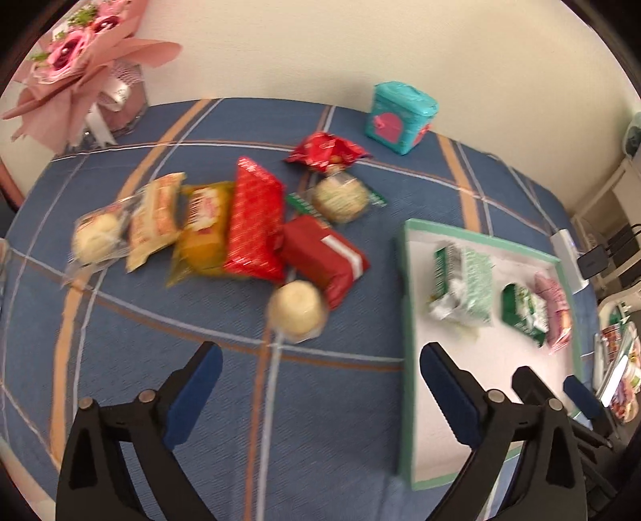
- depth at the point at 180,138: 28.0cm
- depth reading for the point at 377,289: 21.7cm
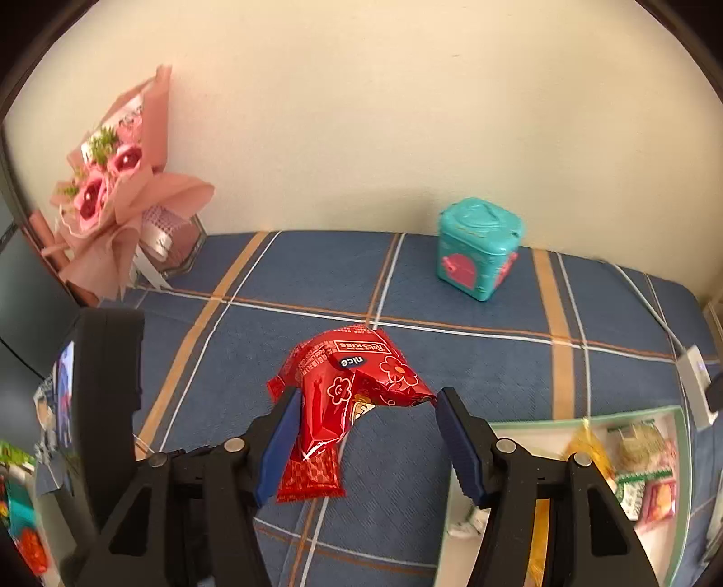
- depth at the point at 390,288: 32.7cm
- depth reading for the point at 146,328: 34.5cm
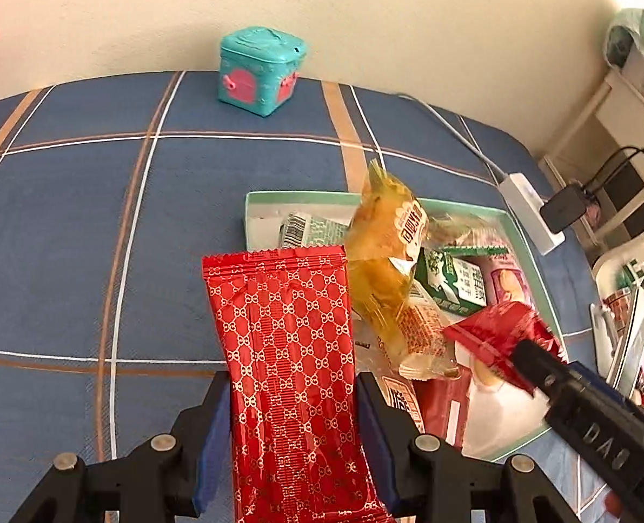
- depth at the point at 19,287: 18.4cm
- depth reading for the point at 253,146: 32.0cm
